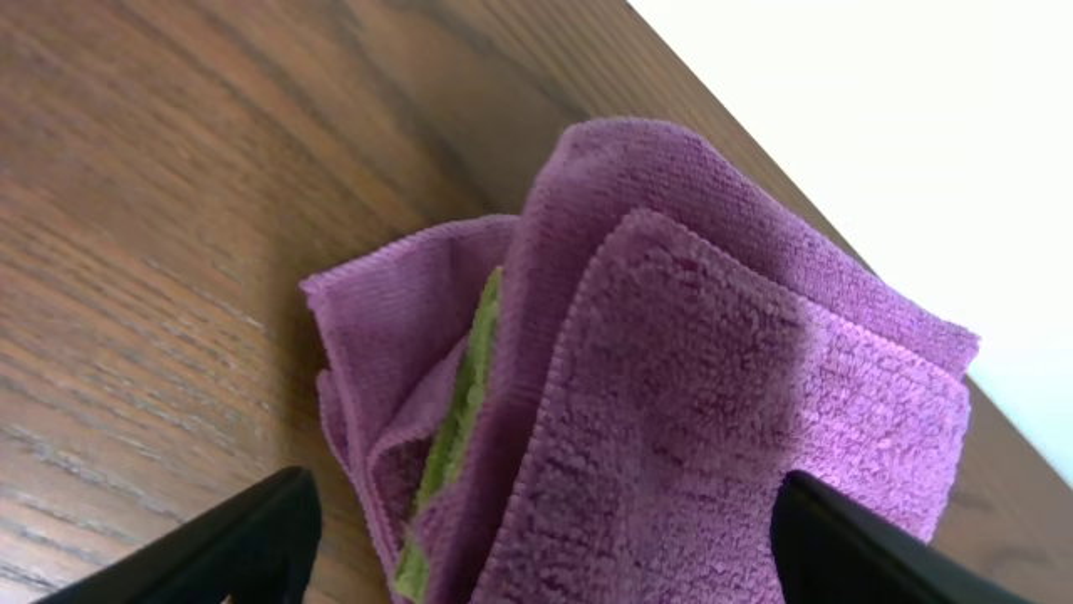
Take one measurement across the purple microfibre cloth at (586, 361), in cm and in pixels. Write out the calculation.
True span ≈ 17.9 cm
Opposite edges: (329, 361), (969, 361)
Span in the image = 969 − 329 = 640 px
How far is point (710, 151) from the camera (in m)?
0.126
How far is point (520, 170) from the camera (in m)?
0.214
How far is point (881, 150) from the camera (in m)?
0.283
